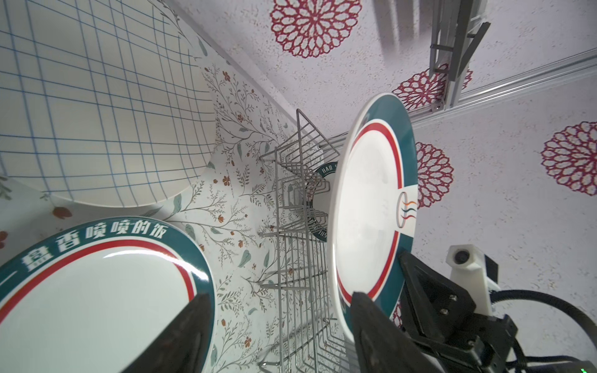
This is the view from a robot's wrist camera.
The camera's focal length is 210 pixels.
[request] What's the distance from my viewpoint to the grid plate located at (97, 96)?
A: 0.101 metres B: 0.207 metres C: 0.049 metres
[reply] B
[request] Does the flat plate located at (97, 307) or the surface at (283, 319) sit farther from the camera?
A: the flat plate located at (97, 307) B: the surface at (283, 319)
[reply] B
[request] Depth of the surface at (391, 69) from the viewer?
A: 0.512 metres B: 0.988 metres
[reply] A
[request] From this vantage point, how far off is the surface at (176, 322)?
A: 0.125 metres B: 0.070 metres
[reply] B
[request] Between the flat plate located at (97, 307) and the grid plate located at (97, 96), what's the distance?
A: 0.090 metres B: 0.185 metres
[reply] B
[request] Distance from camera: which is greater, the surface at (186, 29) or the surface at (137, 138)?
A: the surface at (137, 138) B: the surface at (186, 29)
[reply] B
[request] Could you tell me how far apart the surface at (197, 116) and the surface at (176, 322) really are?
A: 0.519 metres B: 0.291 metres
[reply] B
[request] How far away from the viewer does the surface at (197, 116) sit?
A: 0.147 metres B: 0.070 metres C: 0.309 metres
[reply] C
